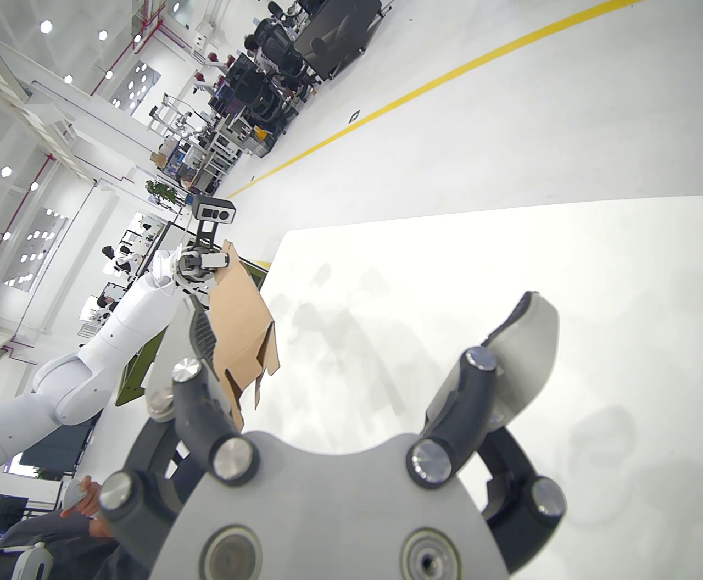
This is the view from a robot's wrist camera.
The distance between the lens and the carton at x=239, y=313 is 12.9 inches.
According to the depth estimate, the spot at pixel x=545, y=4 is 51.1 inches from the camera.
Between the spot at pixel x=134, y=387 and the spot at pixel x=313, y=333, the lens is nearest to the spot at pixel x=313, y=333.
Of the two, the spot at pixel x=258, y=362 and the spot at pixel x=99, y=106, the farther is the spot at pixel x=99, y=106.
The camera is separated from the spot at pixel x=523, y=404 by 2.9 inches.
